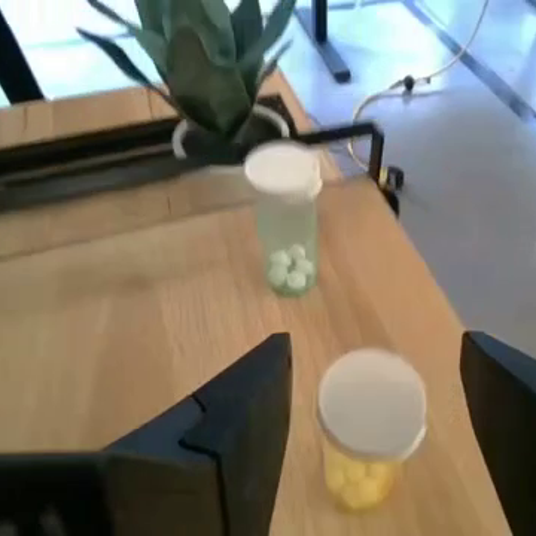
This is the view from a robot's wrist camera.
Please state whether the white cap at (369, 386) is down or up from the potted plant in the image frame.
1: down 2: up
1: down
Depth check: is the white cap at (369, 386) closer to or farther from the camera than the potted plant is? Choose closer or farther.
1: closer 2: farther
1: closer
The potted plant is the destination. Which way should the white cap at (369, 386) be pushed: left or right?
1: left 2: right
1: left
